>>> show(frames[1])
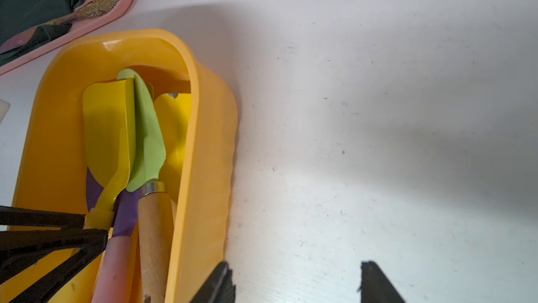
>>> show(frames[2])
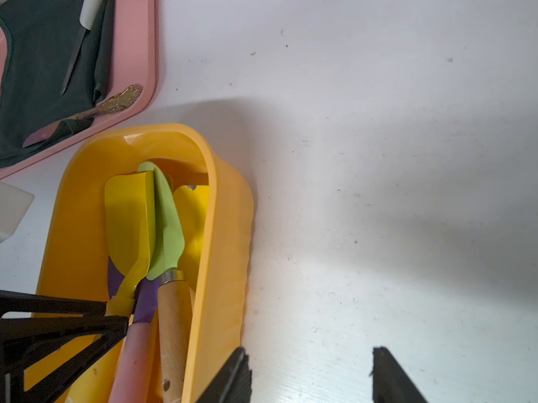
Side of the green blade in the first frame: left.
